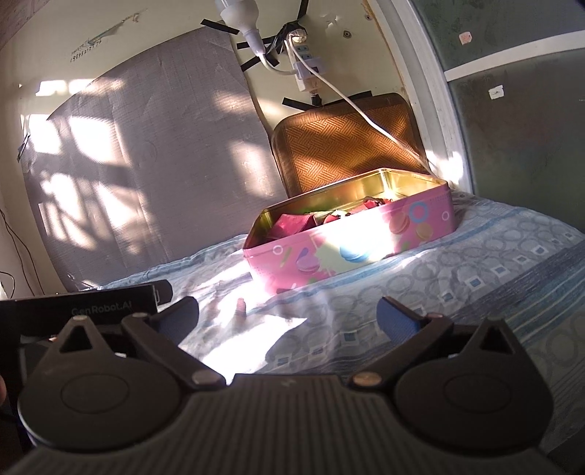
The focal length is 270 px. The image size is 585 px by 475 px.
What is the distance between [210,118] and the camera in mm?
590

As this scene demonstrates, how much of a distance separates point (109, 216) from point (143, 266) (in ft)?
0.56

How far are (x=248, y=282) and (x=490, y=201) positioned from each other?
43.3 centimetres

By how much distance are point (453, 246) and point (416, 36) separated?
53.8 cm

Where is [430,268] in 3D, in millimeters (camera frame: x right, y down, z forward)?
(162, 41, 273)

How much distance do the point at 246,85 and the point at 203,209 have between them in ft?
1.05

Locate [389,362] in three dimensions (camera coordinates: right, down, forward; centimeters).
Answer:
(2.7, 3.4, 6.1)

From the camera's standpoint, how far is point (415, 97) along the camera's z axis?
22.79 inches

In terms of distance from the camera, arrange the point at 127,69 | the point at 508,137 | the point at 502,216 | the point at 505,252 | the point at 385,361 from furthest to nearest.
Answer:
the point at 127,69 → the point at 508,137 → the point at 502,216 → the point at 505,252 → the point at 385,361

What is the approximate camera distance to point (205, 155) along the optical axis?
612 millimetres

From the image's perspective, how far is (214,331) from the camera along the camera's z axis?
311mm

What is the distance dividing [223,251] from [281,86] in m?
0.42

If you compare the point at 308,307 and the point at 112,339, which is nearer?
the point at 112,339

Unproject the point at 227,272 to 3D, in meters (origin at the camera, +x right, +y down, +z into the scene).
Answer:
(-0.111, 0.077, 0.511)

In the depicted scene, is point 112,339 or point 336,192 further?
point 336,192

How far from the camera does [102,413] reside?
3.6 cm

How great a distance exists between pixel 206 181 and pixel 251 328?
1.418ft

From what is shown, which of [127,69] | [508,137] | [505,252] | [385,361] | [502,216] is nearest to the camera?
[385,361]

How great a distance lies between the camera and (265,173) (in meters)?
0.63

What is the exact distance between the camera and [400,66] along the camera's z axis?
570 mm

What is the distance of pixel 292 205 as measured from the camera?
63.6 centimetres

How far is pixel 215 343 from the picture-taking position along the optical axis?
0.29 metres
